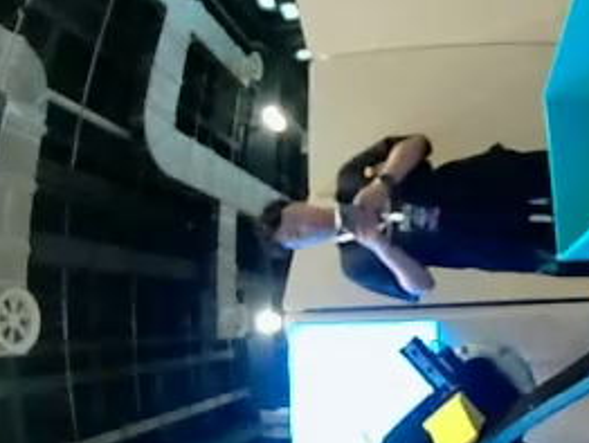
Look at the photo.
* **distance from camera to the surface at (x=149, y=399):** 180 in.
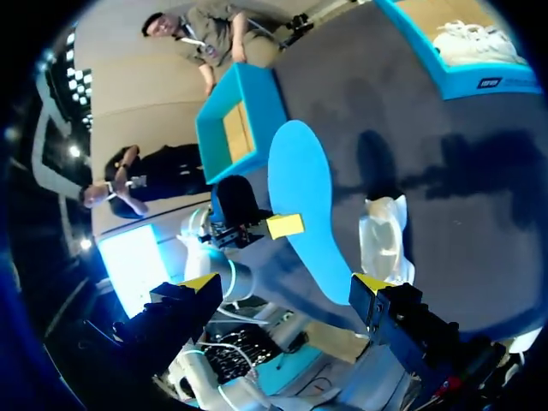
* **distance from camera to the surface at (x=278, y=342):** 43 in.
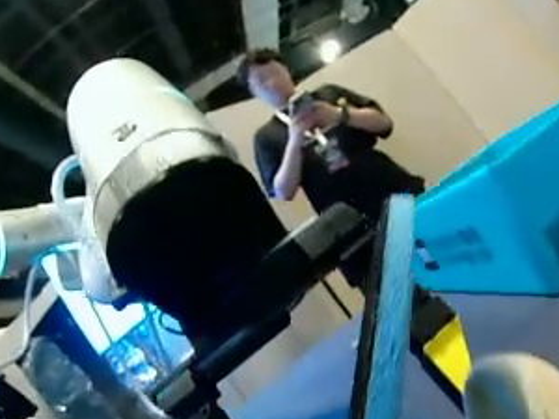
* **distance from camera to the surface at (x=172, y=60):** 194 in.
